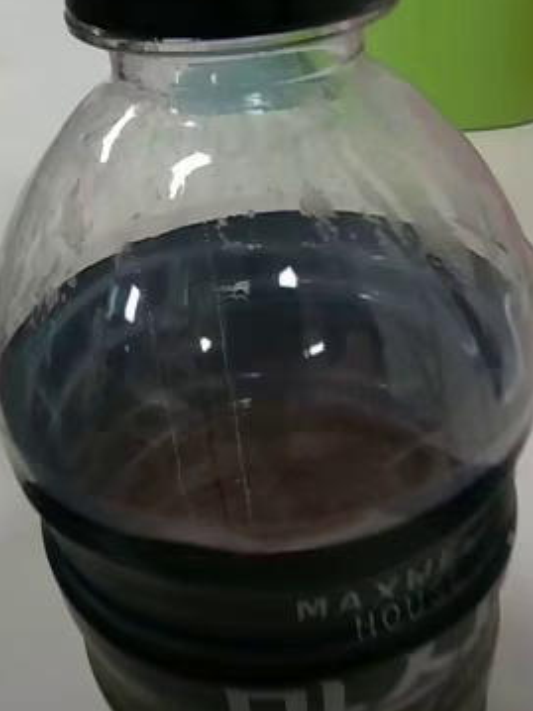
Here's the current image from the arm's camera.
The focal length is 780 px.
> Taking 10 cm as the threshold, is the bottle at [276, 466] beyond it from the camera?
no
